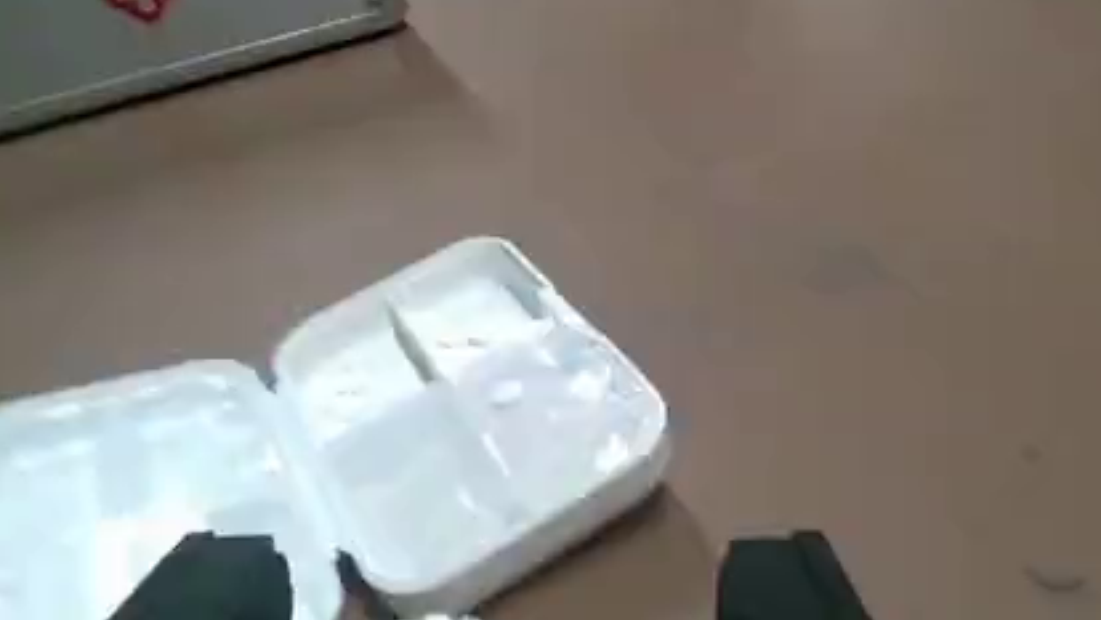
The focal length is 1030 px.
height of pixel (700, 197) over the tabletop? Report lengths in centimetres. 0.0
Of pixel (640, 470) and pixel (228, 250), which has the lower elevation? pixel (228, 250)
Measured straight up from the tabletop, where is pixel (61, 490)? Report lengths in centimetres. 1.8
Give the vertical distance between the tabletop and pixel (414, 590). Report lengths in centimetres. 1.6
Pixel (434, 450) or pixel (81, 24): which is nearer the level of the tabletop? pixel (434, 450)
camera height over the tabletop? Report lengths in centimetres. 18.0
